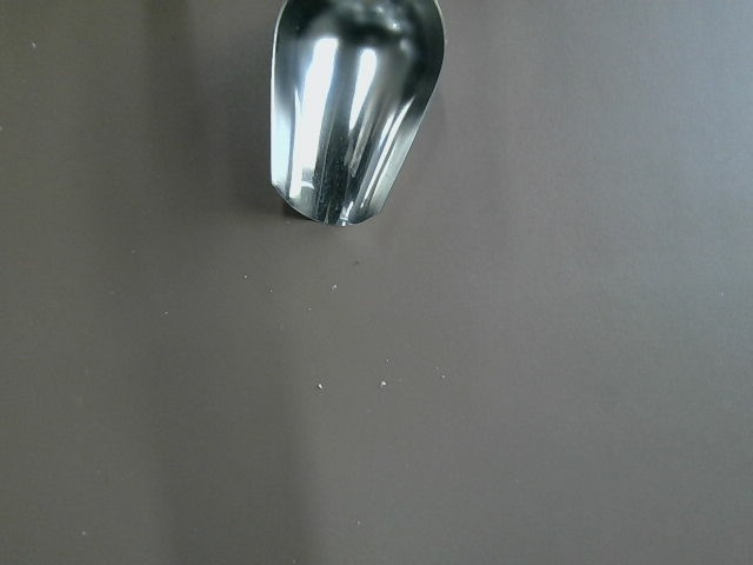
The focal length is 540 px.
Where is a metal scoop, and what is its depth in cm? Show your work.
Position in the image: (357, 64)
Edges: (271, 110), (423, 113)
Apparent size = √((423 − 271)² + (113 − 110)²) = 152 px
Actual size ≈ 8.8 cm
Distance = focal length × actual size ÷ apparent size = 540 × 8.8 ÷ 152 = 31.3 cm
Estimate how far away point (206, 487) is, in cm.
34.1
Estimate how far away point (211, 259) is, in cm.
34.5
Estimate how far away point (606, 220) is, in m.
0.348
